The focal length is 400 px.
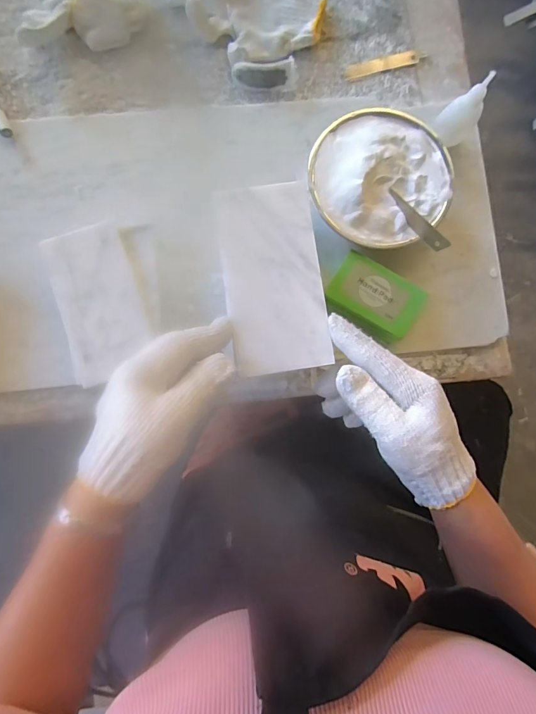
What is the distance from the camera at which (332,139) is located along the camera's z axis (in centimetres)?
41.5

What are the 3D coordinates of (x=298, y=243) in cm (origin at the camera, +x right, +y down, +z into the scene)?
(2.5, -9.3, 32.5)

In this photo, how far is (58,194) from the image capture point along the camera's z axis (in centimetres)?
44.4

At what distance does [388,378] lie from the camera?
0.300 meters

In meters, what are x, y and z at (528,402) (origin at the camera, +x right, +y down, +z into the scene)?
(0.909, 0.161, 1.389)

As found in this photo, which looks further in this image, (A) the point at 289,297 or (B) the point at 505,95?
(B) the point at 505,95

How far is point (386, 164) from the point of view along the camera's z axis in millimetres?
410

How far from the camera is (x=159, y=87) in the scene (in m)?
0.467

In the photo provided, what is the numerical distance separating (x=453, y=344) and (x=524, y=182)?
133.7 cm

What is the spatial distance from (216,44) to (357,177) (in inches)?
9.57

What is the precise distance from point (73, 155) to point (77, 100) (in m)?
0.075

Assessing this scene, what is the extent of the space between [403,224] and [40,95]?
0.440 metres

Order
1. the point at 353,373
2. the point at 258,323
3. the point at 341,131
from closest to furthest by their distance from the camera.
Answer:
1. the point at 353,373
2. the point at 258,323
3. the point at 341,131

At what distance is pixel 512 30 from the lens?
53.18 inches

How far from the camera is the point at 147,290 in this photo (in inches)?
15.69

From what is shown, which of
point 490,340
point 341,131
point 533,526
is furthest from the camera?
point 533,526

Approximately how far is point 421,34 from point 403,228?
10.79 inches

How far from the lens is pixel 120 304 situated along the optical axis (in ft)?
1.274

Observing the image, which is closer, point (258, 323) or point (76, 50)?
point (258, 323)

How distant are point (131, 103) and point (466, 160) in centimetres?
39.6

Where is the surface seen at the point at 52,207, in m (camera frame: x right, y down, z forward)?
(-0.239, -0.165, 0.442)

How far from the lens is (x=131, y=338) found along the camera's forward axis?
388 mm

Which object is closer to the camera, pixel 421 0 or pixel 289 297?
pixel 289 297
